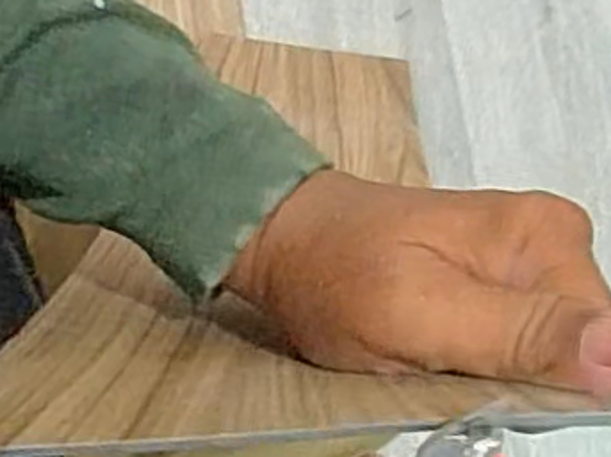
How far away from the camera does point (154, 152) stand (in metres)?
0.280

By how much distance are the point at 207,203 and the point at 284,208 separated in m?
0.021

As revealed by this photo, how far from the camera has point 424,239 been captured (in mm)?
244

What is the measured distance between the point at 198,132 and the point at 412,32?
1.688ft

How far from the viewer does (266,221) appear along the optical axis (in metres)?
0.274

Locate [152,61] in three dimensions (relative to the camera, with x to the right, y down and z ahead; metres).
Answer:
(-0.043, -0.047, 0.293)

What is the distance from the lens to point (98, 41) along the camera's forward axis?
0.289 m

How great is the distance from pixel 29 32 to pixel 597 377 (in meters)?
0.176

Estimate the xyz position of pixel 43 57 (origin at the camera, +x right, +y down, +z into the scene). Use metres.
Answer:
(-0.071, -0.046, 0.282)

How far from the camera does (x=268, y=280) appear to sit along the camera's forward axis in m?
0.271

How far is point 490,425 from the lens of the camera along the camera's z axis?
0.202 metres

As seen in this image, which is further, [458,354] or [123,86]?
[123,86]

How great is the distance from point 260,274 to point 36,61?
3.31 inches

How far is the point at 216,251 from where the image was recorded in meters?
0.278

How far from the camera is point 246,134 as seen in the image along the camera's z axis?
0.931 ft

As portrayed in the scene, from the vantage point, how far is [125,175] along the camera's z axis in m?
0.282

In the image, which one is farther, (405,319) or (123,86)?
(123,86)

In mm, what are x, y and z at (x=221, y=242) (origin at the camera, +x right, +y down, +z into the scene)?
(-23, 4, 277)

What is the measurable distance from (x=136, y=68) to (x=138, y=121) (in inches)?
0.65
